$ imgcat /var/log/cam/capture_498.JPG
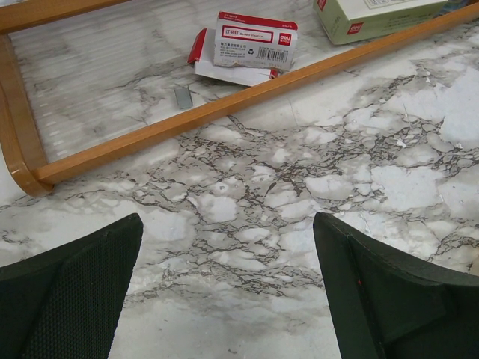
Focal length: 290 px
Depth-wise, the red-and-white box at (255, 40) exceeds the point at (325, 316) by 3.5 centimetres.
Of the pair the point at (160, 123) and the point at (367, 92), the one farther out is the point at (367, 92).
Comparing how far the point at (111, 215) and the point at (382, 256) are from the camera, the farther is the point at (111, 215).
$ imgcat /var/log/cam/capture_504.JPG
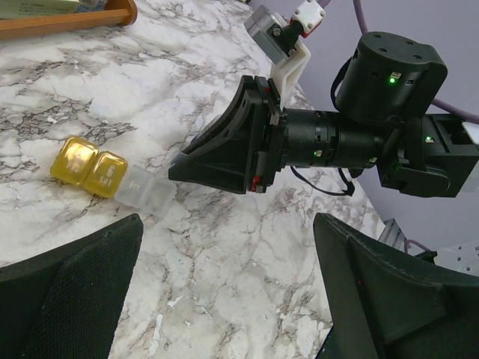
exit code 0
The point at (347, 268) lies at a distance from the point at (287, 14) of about 86.6 centimetres.
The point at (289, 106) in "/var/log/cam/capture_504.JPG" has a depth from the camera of 69.2 centimetres.
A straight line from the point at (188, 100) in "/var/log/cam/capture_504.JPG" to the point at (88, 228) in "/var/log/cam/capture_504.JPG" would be 25.3 centimetres long.
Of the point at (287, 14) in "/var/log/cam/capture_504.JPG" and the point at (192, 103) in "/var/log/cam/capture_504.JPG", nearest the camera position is the point at (192, 103) in "/var/log/cam/capture_504.JPG".
